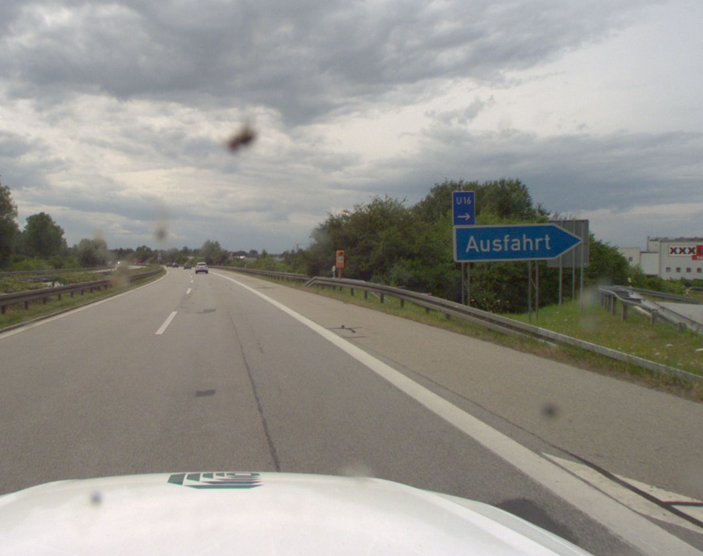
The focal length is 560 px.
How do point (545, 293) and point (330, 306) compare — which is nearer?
point (330, 306)

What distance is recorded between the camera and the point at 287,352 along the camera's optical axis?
961 centimetres

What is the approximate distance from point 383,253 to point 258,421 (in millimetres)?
25401

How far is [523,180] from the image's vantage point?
4507 cm

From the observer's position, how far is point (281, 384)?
23.3 ft

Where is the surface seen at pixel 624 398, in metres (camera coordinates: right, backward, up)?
(2.69, -6.83, -1.23)

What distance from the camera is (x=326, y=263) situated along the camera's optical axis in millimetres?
33226

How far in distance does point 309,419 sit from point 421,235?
28633 millimetres

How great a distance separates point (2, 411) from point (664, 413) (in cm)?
655

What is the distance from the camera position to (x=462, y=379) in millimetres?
7616

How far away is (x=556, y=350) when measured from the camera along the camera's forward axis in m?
9.55

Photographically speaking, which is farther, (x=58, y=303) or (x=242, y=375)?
(x=58, y=303)

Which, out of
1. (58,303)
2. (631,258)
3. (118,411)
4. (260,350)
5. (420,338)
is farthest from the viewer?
(631,258)

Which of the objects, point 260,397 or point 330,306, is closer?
point 260,397

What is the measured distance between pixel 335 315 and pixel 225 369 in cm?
839

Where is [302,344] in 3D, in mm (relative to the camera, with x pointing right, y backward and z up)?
(-970, -10530, -1216)

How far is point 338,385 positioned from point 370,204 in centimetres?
2824

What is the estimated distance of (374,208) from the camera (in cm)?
3532

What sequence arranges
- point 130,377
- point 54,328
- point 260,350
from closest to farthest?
point 130,377 < point 260,350 < point 54,328

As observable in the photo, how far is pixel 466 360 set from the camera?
9.08m

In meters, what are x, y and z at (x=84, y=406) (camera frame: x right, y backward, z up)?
(-2.91, -5.67, -1.41)

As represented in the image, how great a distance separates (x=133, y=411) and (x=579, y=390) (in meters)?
4.96

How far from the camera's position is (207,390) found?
665cm
